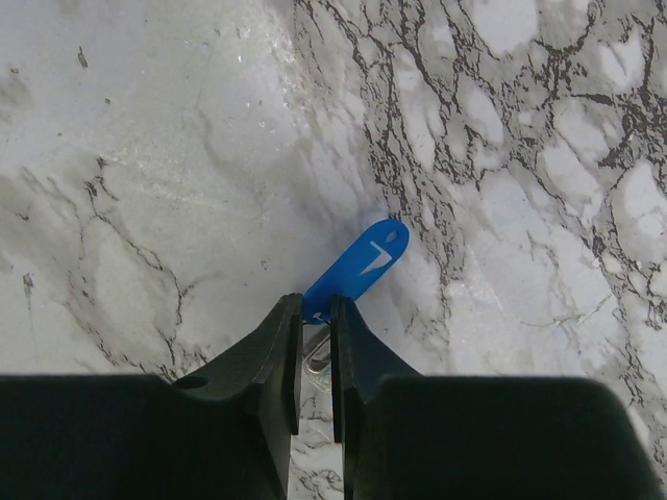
how far away is the glossy blue key at x=360, y=263 from the camera in this shot
Measure in cm. No need to be exact. Reply in plain English. In this image, the depth of the glossy blue key at x=360, y=263 is roughly 15 centimetres.
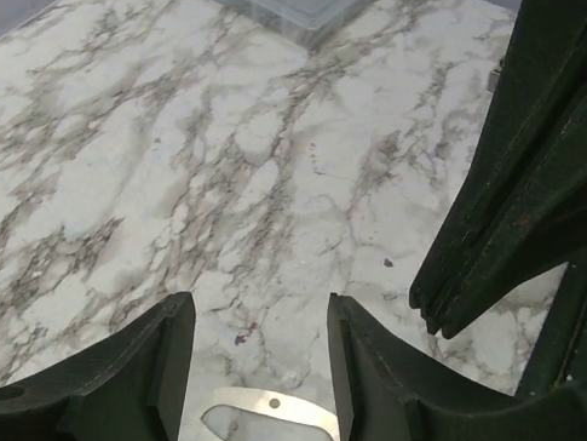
how far away is the surface at x=379, y=431 from the camera in this shot
Measure in cm. No need to be exact. Reply in plain English. In this image, the depth of the surface at x=379, y=431 is roughly 8 centimetres.
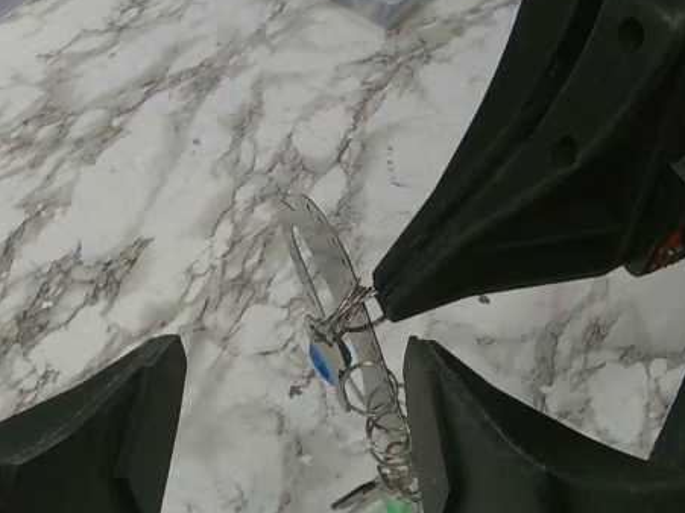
how far away is the surface at x=40, y=96 from the camera in this shot
Measure in cm. No need to be exact. Reply in plain English. In this image, the depth of the surface at x=40, y=96 is roughly 55 centimetres.
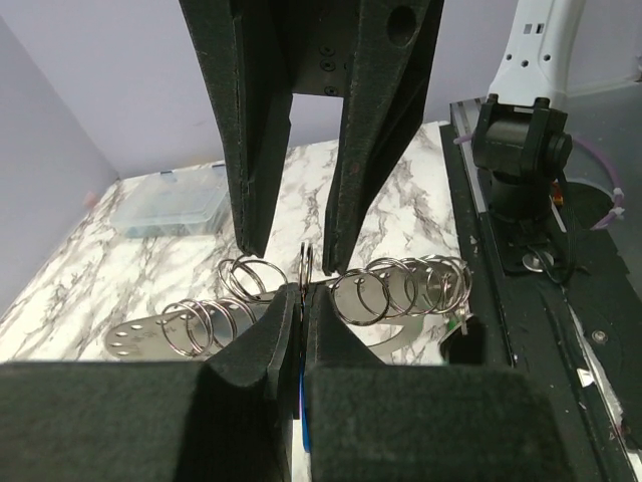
how far away is the surface at x=242, y=344 from the camera in this shot
Measure in cm. No need to be exact. Reply in plain English. In this image, the depth of the surface at x=242, y=344 is roughly 9 centimetres.
